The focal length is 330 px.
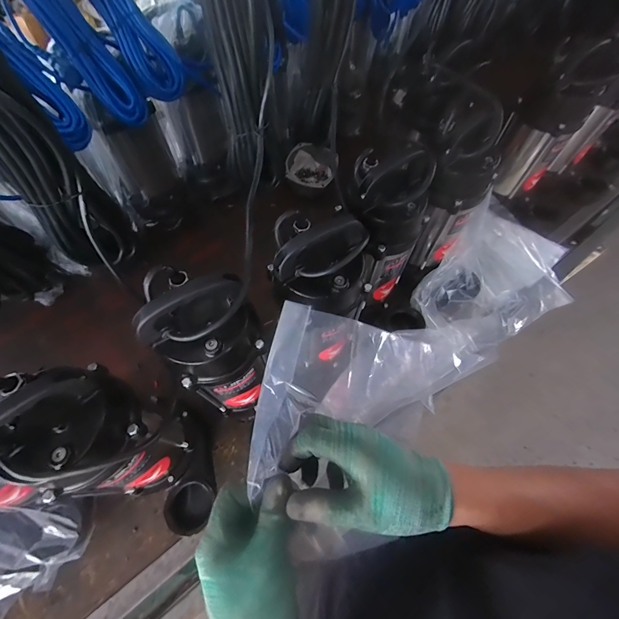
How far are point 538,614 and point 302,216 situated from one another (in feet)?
2.669

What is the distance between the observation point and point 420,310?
2.104 ft

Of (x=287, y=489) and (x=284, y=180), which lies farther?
(x=284, y=180)

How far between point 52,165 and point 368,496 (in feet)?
1.371

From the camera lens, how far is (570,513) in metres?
0.285

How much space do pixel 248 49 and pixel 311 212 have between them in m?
0.520

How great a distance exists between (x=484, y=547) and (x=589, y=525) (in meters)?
0.085

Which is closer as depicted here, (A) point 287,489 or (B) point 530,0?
(A) point 287,489

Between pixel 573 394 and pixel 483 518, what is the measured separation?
64.50 inches

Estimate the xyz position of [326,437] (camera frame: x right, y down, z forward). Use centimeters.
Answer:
(1.5, 11.4, 29.7)

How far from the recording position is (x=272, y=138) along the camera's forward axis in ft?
2.715

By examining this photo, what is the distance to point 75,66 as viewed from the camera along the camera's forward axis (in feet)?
1.644

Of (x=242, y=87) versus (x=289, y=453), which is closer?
(x=289, y=453)

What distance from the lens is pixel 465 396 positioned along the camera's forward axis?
4.734ft

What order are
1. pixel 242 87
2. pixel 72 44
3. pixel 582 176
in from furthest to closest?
pixel 582 176 → pixel 72 44 → pixel 242 87

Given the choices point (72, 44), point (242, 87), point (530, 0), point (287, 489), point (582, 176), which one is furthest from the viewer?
point (582, 176)

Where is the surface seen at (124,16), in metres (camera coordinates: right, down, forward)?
(-0.282, -0.445, 0.506)

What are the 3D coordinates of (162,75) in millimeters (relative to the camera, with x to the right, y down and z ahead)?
(-252, -402, 571)

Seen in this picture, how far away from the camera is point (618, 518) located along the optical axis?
0.275 m

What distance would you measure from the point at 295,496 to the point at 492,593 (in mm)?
169

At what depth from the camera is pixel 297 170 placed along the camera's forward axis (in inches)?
37.47

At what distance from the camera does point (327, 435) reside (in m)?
0.299

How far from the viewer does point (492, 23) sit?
0.609 m
